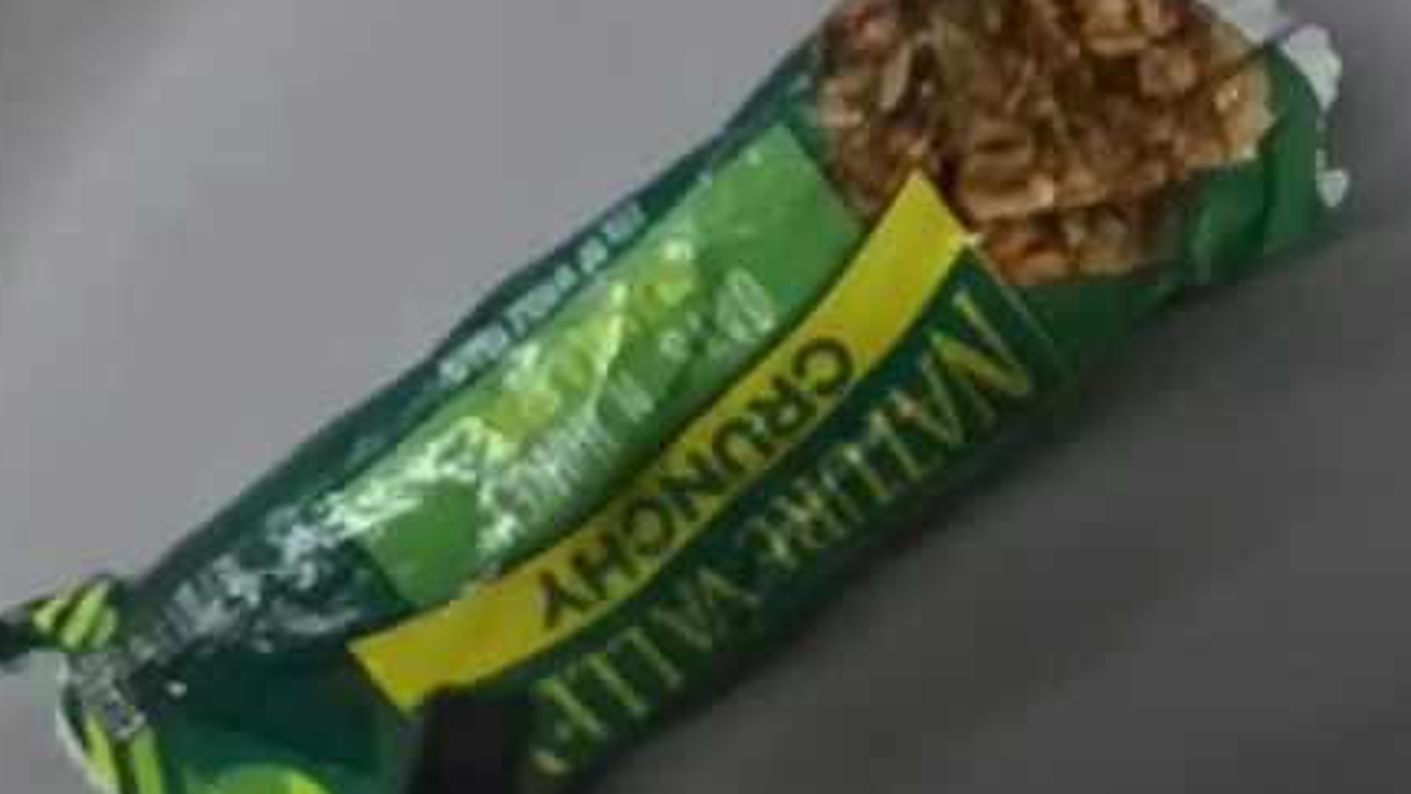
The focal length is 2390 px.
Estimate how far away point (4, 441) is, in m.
0.233
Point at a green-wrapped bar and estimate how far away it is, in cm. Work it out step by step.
Pixel: (677, 424)
Edges: (574, 233), (834, 578)
Apparent size = √((834 - 574)² + (578 - 233)²) = 432 px
True size ≈ 3.9 cm
Depth = focal length × true size / apparent size = 2390 × 3.9 / 432 = 21.6 cm
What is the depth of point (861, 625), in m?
0.244
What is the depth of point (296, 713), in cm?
21.4
